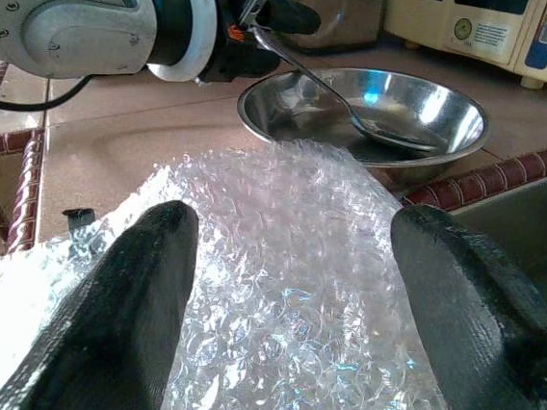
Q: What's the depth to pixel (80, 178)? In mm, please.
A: 248 millimetres or so.
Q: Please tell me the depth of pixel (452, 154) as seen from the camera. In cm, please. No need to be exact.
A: The depth is 20 centimetres.
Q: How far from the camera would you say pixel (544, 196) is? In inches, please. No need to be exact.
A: 11 inches.
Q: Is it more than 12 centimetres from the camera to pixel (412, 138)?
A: Yes
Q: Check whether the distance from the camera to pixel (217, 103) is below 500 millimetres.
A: Yes
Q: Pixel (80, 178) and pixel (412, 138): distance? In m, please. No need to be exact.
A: Best guess: 0.23 metres.
